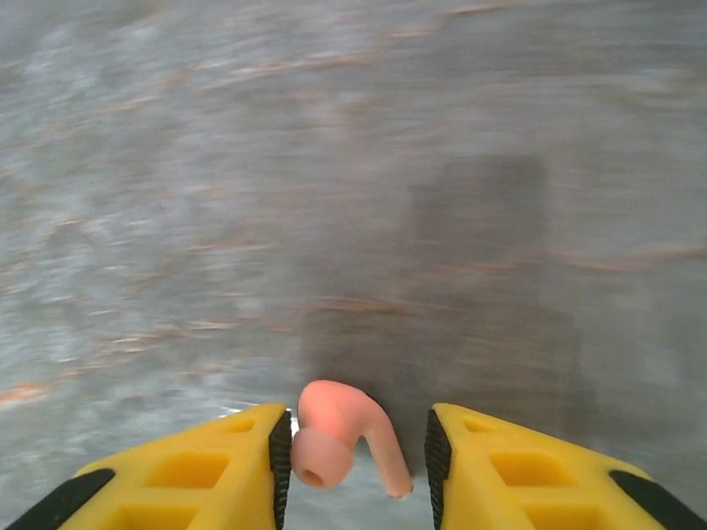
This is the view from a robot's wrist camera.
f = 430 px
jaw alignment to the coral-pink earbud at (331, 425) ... 0.006 metres to the left / 0.000 metres down
